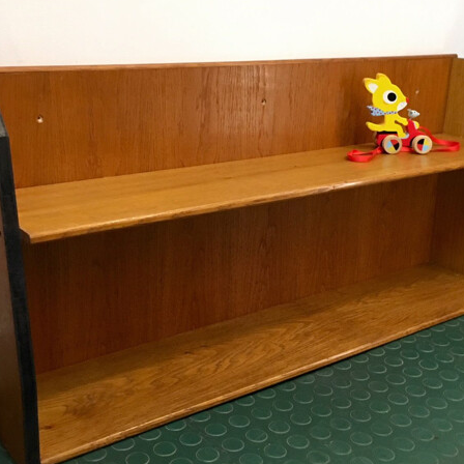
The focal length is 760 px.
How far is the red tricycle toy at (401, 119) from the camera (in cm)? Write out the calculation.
Endpoints: (351, 150), (458, 150)
True size ~ 34.7 cm
Size in pixels = 458 - 351 = 107 px
Depth = focal length * true size / size in pixels = 760 * 34.7 / 107 = 246.5 cm
